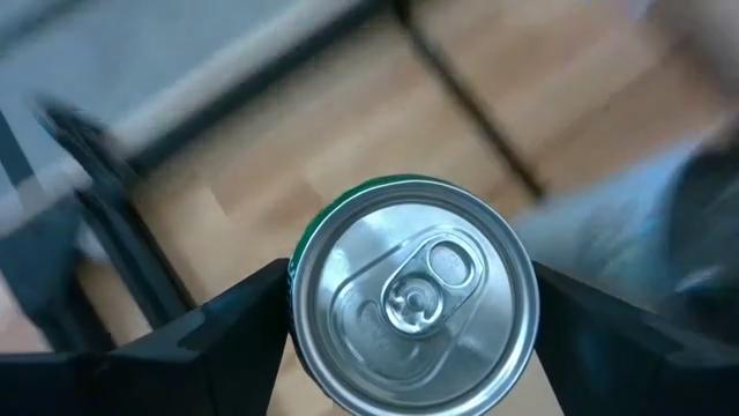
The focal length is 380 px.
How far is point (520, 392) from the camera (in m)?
0.222
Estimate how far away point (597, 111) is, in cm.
24.3
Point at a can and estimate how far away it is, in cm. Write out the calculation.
Position in the image: (413, 294)
Endpoints: (289, 295), (537, 295)
Size in pixels = 537 − 289 = 248 px
Actual size ≈ 5.5 cm
Distance from the camera = focal length × actual size ÷ size in pixels = 380 × 5.5 ÷ 248 = 8.4 cm
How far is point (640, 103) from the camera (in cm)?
24.3
